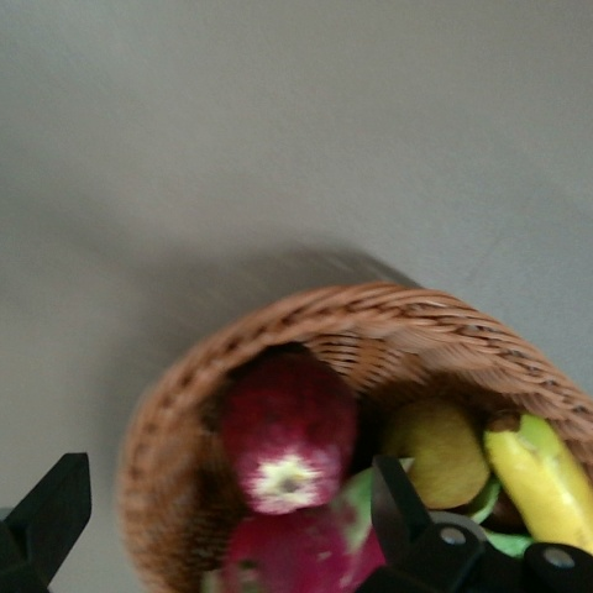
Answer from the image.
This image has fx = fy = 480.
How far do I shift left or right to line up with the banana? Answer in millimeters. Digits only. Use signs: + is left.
-154

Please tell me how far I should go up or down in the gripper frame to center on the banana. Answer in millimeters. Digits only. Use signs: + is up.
-35

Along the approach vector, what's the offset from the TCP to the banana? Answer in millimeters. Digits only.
73

